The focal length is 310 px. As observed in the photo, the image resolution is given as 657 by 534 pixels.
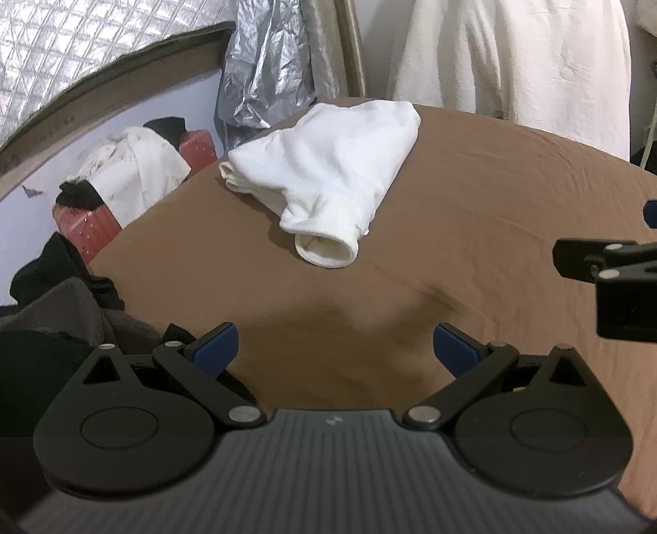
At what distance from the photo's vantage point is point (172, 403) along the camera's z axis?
6.2cm

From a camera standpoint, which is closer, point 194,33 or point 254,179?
point 254,179

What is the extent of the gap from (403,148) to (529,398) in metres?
0.482

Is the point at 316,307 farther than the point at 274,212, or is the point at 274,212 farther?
the point at 274,212

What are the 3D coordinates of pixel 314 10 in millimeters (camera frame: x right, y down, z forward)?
(-79, -1031, 898)

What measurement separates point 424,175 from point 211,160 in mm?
524

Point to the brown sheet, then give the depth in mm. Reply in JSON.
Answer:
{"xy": [472, 229], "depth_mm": 372}

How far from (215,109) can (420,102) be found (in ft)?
2.439

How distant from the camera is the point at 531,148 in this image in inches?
20.29

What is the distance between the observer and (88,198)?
465 millimetres

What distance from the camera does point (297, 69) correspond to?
3.492 ft

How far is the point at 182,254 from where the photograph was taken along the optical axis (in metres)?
0.412

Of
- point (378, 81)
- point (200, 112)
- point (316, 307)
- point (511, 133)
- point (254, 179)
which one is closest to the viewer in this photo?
point (316, 307)

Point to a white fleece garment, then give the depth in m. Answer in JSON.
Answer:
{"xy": [328, 173], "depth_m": 0.391}

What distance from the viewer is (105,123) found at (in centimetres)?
63.7

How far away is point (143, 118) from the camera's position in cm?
74.7

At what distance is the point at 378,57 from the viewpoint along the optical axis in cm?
119.3

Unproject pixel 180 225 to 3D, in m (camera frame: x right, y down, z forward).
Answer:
(-0.258, -0.073, 0.467)

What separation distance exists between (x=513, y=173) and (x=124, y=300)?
0.665 meters
